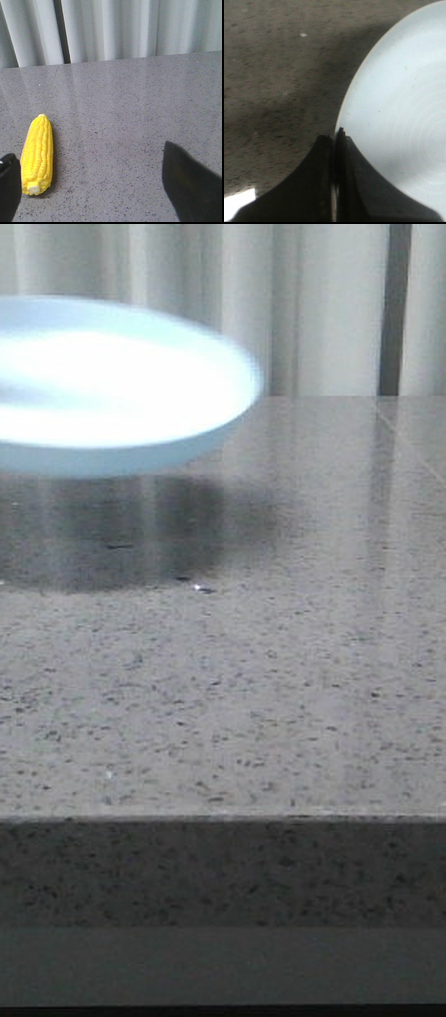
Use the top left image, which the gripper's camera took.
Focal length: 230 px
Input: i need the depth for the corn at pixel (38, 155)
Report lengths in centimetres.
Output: About 34.3 centimeters.
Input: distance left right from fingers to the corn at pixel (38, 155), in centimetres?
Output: Left 8.0 centimeters.
